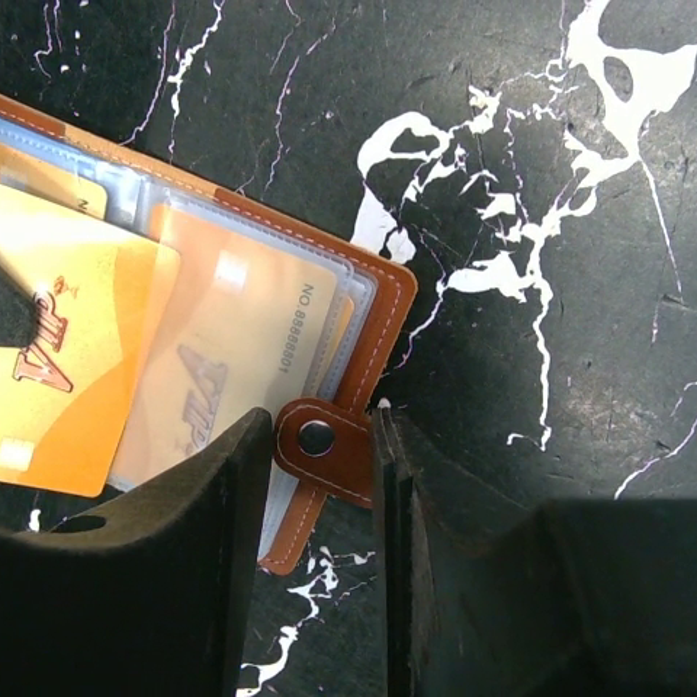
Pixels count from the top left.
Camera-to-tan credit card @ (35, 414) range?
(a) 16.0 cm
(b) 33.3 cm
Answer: (a) 16.0 cm
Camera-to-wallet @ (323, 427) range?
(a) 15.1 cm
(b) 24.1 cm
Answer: (a) 15.1 cm
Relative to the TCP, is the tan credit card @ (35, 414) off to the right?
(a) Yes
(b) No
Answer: (b) No
